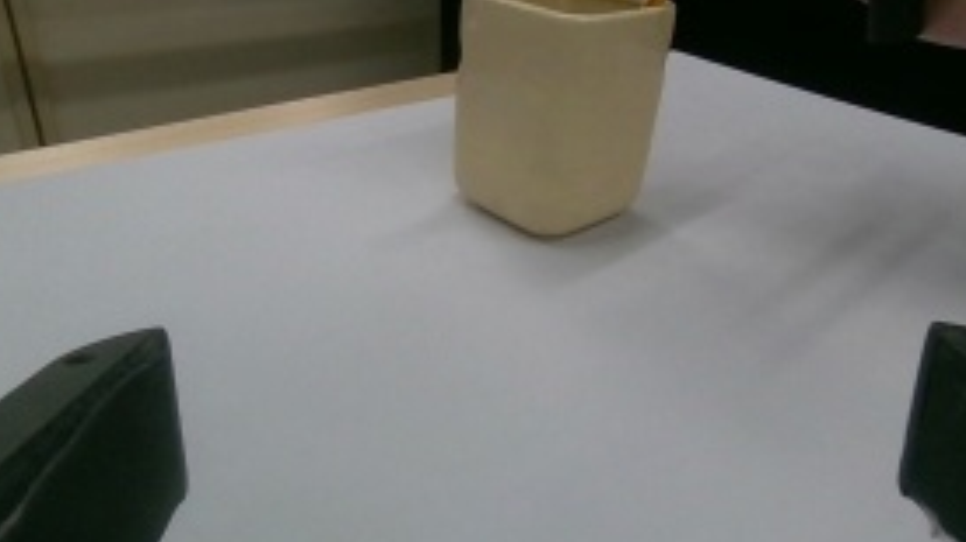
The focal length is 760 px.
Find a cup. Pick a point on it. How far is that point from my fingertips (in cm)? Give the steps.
Where the fingertips would meet: pixel (535, 348), depth ≈ 11.2 cm
Cup: pixel (561, 103), depth ≈ 33.7 cm
Ahead = object depth − fingertip depth = 33.7 − 11.2 = 22.5 cm
Right of the fingertips ≈ 3.3 cm
Down from the fingertips ≈ -9.6 cm
Distance = √(ahead² + right² + down²) = √(22.5² + 3.3² + (-9.6)²) = 24.7 cm
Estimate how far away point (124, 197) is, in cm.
38.7
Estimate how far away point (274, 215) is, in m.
0.39
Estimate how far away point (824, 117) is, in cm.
58.5
